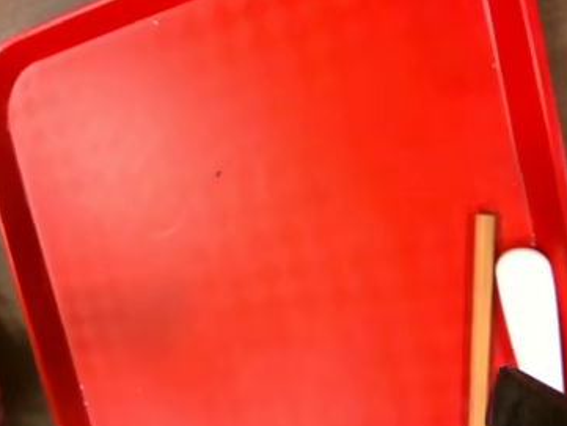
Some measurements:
The camera sees the spot at (292, 16) at a depth of 24.6 centimetres.
The depth of the spot at (128, 148) is 28.2 centimetres.
Between the spot at (563, 170) and the spot at (247, 157), the greater distance from the camera belongs to the spot at (247, 157).
The picture puts the spot at (311, 352) at a depth of 27.4 centimetres.
The distance from the camera to the spot at (280, 195) is 26.3 centimetres.
The distance between the camera and the spot at (398, 85) comes out to 23.9 centimetres.
The distance of the spot at (128, 148) from the spot at (398, 85) is about 14.9 centimetres.
